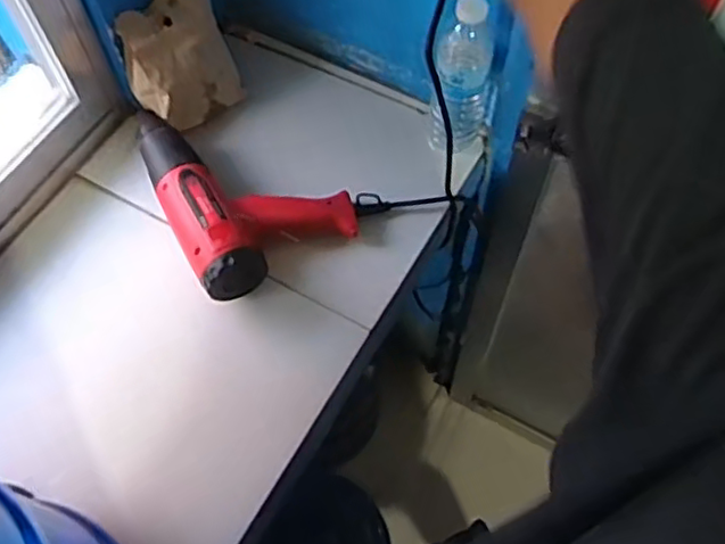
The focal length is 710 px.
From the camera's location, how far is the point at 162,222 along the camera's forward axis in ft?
2.546

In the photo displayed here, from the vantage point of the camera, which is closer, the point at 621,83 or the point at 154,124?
the point at 621,83

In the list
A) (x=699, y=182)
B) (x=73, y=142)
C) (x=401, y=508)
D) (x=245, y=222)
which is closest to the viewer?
(x=699, y=182)

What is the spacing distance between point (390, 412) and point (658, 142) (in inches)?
49.22

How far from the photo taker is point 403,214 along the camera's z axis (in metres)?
0.797

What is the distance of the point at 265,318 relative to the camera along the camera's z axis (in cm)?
74.2

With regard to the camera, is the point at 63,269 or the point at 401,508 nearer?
the point at 63,269

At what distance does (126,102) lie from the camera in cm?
83.5

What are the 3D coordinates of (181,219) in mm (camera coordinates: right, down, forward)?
(-189, -55, 742)

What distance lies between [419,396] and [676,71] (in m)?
1.273

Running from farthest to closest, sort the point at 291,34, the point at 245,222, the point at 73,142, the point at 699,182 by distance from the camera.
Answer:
the point at 291,34, the point at 73,142, the point at 245,222, the point at 699,182

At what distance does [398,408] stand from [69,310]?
845 millimetres

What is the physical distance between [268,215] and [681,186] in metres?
0.542

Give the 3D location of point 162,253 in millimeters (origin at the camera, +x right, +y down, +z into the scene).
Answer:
(-215, -20, 762)

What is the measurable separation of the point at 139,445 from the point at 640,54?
0.595 m

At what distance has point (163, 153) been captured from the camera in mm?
782

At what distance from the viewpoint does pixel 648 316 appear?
0.859ft

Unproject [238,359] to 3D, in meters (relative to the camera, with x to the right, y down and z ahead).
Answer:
(-0.128, 0.090, 0.734)

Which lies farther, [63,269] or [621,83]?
[63,269]

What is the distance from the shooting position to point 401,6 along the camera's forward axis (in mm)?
795

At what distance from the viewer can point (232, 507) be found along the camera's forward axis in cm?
69.4

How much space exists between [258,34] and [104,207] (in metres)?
0.307

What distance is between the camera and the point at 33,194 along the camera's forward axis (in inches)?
31.16
